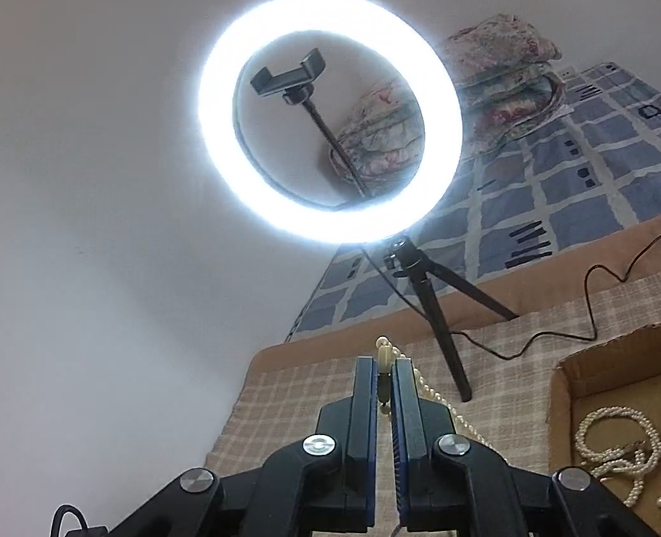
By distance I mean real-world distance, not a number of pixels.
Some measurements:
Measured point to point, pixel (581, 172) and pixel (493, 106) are 397mm apart.
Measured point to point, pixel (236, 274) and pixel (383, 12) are 697mm apart.
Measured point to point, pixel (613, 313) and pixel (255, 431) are 583mm apart.
